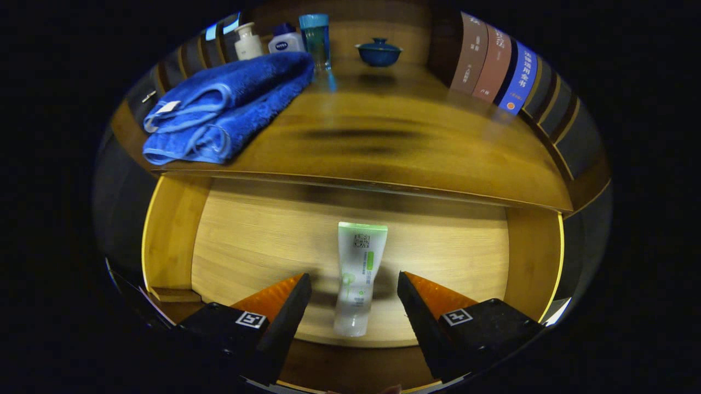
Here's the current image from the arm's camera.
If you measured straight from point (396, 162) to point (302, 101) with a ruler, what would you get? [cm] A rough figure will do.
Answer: 12 cm
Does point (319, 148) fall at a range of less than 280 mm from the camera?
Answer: yes
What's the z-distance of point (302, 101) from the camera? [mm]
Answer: 147 mm
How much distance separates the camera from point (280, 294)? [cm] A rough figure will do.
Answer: 10 cm
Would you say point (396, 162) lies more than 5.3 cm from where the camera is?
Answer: yes
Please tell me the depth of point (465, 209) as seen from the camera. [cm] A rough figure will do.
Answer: 20 cm
